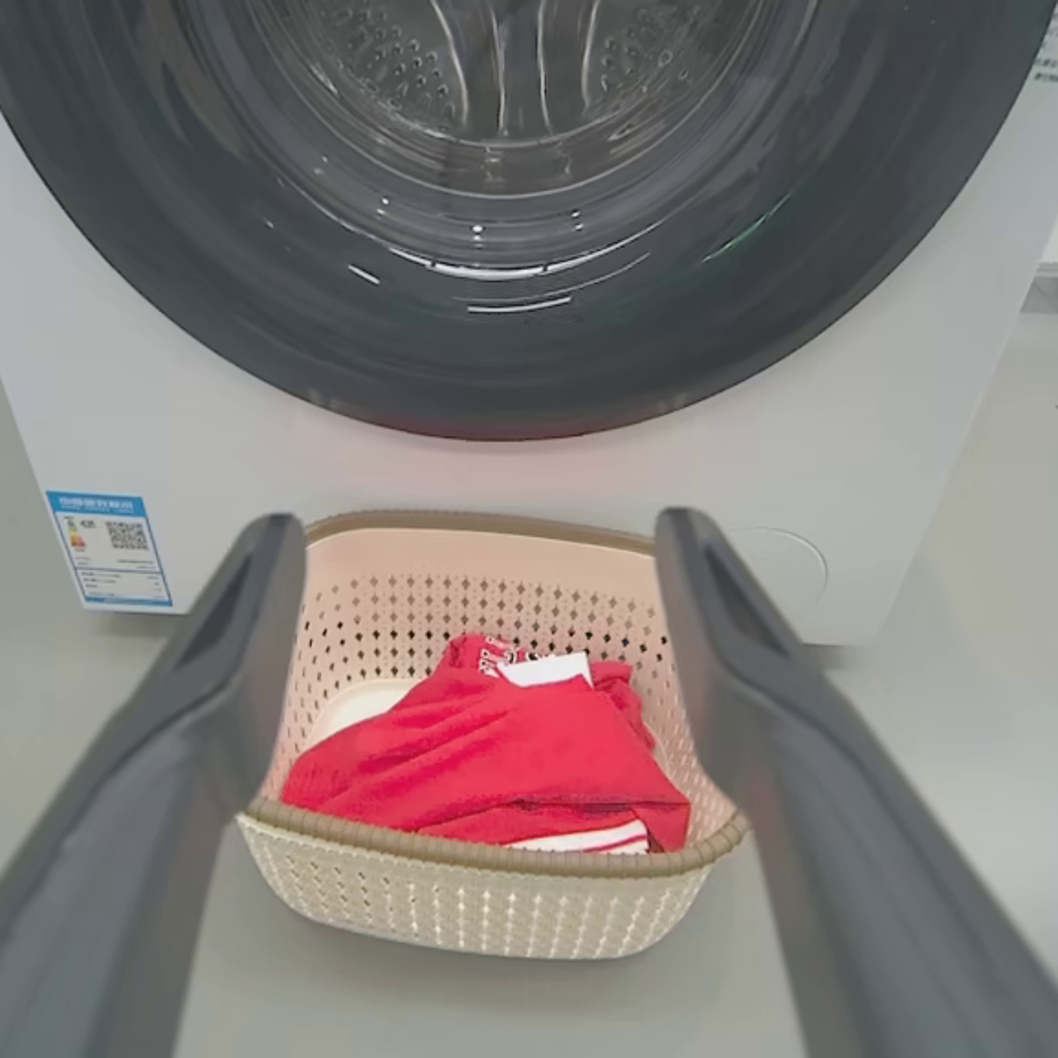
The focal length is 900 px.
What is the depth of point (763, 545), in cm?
59.3
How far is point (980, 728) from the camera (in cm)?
64.5
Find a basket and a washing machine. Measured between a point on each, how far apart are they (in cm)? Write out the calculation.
Basket: pixel (420, 574), depth ≈ 57.4 cm
Washing machine: pixel (510, 74), depth ≈ 45.5 cm
Offset in the image plane ≈ 27.8 cm
Depth offset = 57.4 - 45.5 = 11.9 cm
Distance = √(offset in the image plane² + depth offset²) = √(27.8² + 11.9²) = 30.2 cm
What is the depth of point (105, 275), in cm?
49.4
